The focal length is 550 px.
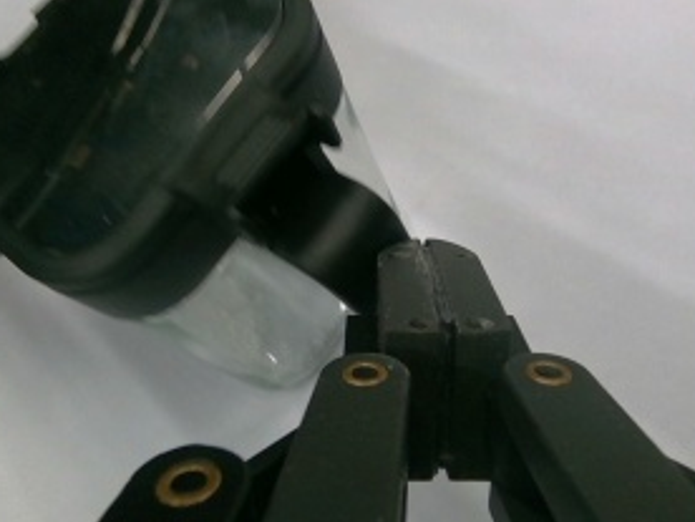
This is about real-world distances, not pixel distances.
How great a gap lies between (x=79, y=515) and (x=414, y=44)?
19.8 cm

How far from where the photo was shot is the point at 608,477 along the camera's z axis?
51mm

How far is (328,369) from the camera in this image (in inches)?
2.79

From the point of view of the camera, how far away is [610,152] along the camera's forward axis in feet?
0.531

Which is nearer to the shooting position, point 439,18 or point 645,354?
point 645,354

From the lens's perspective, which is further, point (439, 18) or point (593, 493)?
point (439, 18)

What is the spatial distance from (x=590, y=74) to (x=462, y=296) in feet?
0.432

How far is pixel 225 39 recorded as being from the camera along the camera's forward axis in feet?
0.347

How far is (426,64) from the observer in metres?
0.204

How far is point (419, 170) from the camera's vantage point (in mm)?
184

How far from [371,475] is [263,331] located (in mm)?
124

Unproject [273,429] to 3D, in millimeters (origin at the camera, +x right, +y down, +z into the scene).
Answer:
(-21, 49, 160)

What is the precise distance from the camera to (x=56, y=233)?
0.102m

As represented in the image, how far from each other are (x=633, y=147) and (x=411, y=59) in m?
0.089

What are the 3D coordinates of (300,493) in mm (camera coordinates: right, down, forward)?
(-4, 21, 51)

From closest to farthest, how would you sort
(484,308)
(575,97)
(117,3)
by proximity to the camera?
(484,308), (117,3), (575,97)

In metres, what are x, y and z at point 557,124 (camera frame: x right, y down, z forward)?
(0.068, -0.044, 0.173)

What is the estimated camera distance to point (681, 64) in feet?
0.548

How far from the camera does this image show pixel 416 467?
7.9cm

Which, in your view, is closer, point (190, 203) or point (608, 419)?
point (608, 419)

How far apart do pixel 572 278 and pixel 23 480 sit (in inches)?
7.21

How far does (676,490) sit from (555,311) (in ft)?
0.335

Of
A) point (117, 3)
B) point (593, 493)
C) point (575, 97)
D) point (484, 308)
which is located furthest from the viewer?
point (575, 97)
